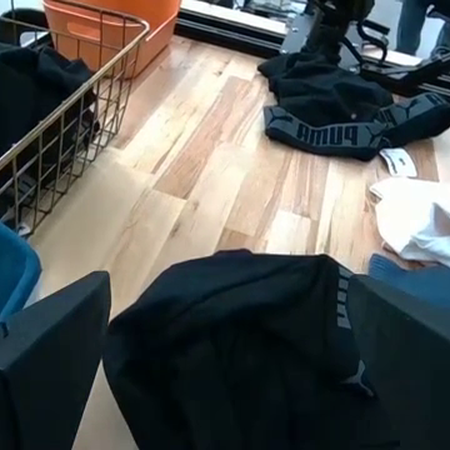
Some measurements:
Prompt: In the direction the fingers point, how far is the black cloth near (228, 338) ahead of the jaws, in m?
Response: 0.100

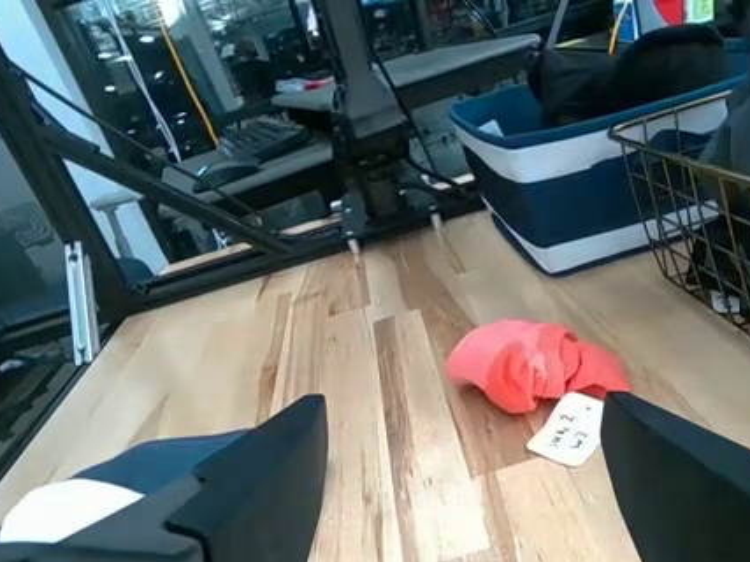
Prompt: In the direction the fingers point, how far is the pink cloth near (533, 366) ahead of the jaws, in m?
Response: 0.211

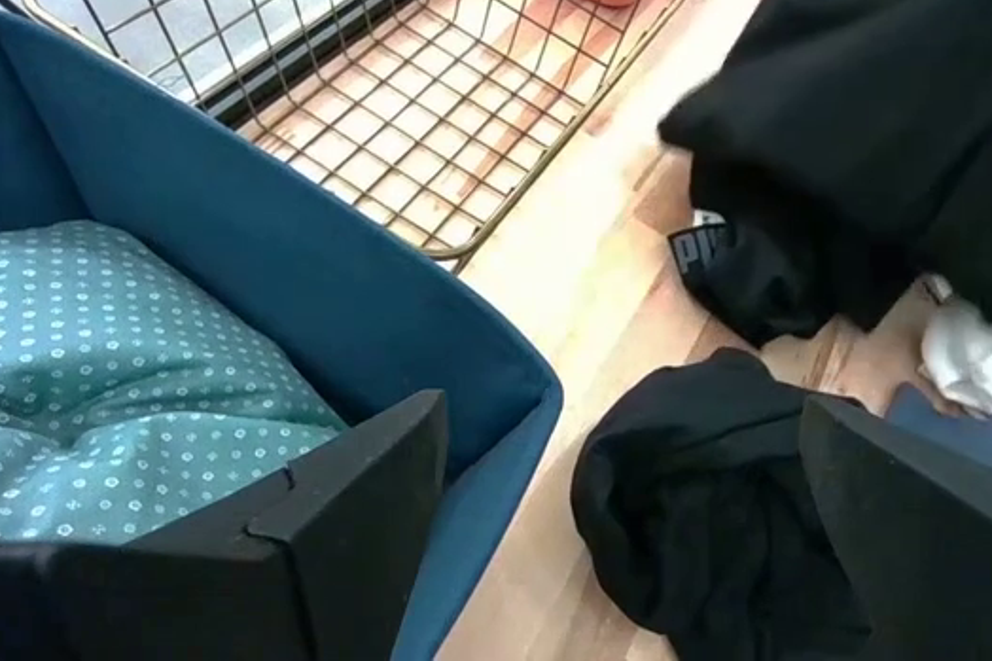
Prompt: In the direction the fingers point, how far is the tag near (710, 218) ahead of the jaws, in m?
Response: 0.351

